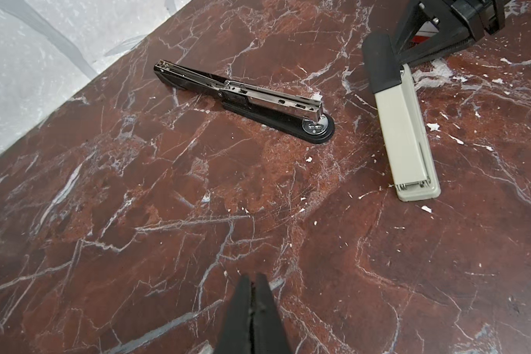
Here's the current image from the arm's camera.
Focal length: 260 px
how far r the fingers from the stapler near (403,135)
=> approximately 20.3 centimetres
